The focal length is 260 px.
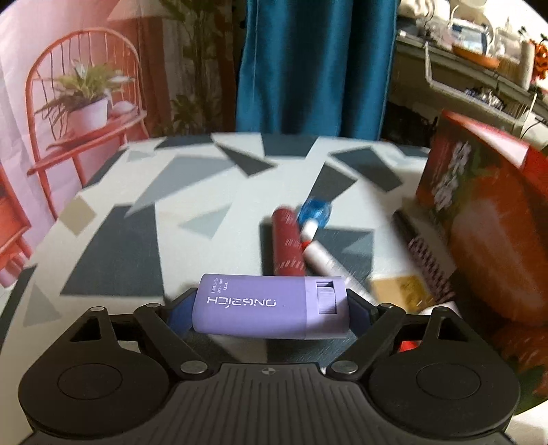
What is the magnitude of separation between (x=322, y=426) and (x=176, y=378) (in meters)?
0.039

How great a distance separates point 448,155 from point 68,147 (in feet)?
2.907

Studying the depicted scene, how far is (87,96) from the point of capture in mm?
543

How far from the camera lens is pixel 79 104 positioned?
53.3cm

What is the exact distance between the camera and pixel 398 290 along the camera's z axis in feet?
0.658

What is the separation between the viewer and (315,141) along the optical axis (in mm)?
442

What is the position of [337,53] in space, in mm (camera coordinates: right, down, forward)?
(119, -313, 362)

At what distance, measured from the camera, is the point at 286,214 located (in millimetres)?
241

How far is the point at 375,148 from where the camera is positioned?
0.440m

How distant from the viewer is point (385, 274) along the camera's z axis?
21.5 centimetres

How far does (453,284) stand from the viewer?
7.93 inches

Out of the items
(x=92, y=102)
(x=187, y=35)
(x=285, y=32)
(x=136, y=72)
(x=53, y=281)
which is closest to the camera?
(x=53, y=281)

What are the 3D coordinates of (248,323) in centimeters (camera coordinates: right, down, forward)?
(-1.1, 4.7, 12.3)

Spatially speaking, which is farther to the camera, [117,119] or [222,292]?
[117,119]

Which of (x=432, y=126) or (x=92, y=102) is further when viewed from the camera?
(x=432, y=126)

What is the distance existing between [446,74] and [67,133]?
111.2cm

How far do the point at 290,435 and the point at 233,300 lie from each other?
0.307 ft

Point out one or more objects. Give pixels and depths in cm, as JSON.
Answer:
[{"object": "white marker pen", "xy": [325, 260], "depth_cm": 20.7}, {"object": "dark red cylindrical tube", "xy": [288, 246], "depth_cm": 21.1}, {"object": "patterned white-and-grey table", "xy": [113, 240], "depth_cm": 23.6}, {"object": "long dark patterned pen", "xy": [425, 253], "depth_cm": 21.4}]
